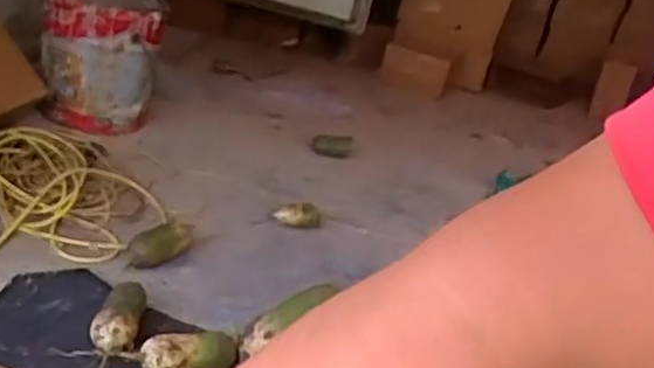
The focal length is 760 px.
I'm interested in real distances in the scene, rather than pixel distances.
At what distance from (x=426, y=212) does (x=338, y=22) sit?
57.1 centimetres

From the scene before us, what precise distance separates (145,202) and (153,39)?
34.7 centimetres

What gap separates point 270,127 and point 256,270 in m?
0.53

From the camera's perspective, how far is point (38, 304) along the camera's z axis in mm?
1118

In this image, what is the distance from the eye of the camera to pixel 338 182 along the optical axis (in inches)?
64.08

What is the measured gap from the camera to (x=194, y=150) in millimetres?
1654

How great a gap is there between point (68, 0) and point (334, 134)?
2.066 ft

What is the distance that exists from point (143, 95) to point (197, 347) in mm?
753

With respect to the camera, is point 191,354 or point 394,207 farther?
point 394,207

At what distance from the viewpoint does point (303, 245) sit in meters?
1.38

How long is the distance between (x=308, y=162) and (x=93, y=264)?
567 millimetres

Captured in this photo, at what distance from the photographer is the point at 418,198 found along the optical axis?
1.63 m

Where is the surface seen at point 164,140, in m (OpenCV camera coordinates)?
(-0.356, -0.095, 1.652)

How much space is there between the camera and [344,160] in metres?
1.70

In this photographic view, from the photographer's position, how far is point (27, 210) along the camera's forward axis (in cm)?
129.5

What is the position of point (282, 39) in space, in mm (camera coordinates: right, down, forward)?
(-120, -389, 2053)

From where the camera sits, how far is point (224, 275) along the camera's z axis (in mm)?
1276

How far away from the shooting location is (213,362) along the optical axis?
1038 mm

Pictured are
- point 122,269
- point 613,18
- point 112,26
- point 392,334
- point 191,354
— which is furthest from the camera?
point 613,18

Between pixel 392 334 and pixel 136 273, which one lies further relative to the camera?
pixel 136 273

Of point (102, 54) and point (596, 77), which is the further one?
point (596, 77)

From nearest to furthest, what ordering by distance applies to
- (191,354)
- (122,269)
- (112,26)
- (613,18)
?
(191,354)
(122,269)
(112,26)
(613,18)

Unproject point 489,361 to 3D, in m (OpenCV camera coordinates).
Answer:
(0.043, 0.048, 0.203)
